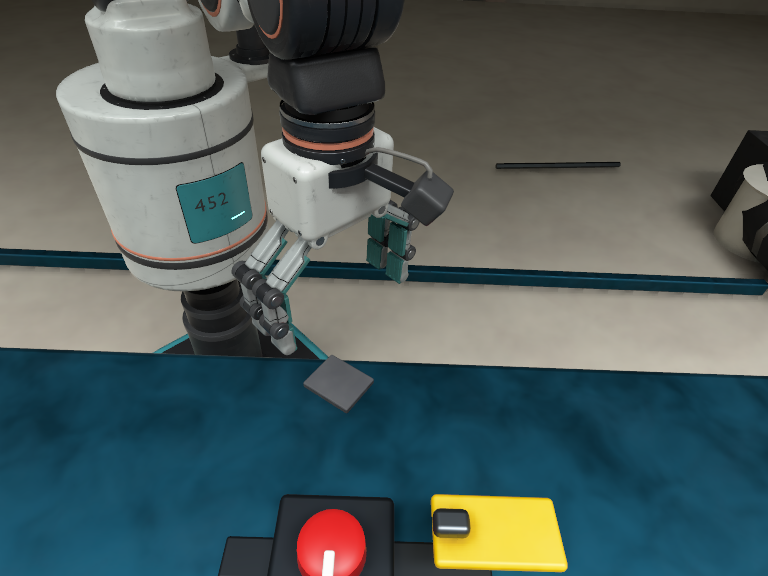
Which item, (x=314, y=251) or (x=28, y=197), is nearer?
(x=314, y=251)

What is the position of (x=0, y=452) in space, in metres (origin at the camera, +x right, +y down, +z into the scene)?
(-0.364, 0.156, 0.459)

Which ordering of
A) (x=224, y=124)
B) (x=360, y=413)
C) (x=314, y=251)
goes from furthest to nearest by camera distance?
1. (x=314, y=251)
2. (x=224, y=124)
3. (x=360, y=413)

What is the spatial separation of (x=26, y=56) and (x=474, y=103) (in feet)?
10.959

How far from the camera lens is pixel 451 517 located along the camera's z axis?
33.7cm

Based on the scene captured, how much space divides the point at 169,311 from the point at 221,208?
1.079 m

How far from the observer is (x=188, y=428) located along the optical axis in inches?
19.11

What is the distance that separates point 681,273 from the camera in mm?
2044

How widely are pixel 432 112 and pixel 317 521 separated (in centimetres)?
311.2

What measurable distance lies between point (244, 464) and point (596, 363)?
148.6cm

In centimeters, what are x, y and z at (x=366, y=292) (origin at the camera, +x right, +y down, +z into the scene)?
(-6.8, 1.7, 188.0)

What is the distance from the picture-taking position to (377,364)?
555 mm

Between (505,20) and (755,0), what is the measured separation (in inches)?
119.49

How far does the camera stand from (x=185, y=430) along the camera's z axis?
0.484m

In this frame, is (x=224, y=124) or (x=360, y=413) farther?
(x=224, y=124)

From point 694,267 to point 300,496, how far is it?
86.24 inches

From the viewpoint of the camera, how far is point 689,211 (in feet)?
7.892

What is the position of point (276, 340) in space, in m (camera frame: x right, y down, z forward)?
(-0.085, 0.042, 0.384)

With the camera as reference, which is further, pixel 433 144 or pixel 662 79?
pixel 662 79

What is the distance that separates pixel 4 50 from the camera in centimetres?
369.2

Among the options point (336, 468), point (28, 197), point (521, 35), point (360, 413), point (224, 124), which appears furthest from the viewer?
point (521, 35)

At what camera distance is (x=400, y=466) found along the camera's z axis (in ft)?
1.525

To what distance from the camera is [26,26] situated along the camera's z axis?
414.6cm
